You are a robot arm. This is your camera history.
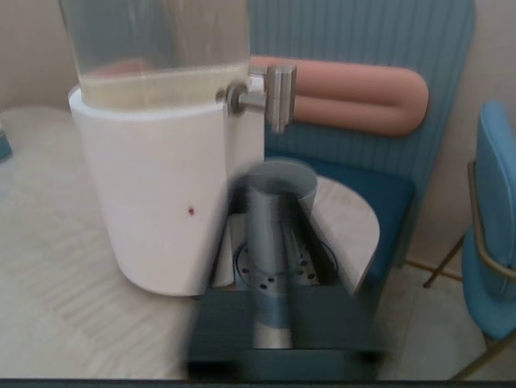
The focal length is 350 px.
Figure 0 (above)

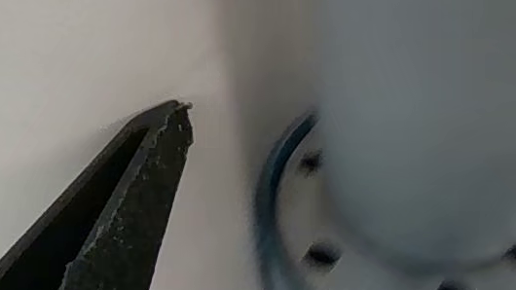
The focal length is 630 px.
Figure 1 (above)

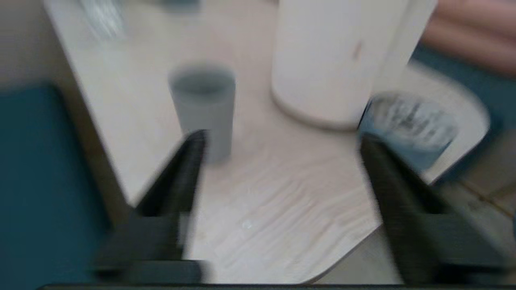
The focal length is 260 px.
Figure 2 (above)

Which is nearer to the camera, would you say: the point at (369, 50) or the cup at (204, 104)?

The cup at (204, 104).

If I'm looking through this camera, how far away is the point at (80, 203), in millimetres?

660 mm.

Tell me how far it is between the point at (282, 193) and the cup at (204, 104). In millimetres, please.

145 mm.

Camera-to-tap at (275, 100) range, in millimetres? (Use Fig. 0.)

323 mm.

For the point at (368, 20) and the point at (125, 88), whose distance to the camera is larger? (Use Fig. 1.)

The point at (125, 88).

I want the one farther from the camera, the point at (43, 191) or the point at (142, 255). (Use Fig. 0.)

The point at (43, 191).

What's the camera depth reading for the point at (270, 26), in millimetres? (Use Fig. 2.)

725 mm.

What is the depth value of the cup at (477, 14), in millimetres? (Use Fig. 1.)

108 mm.

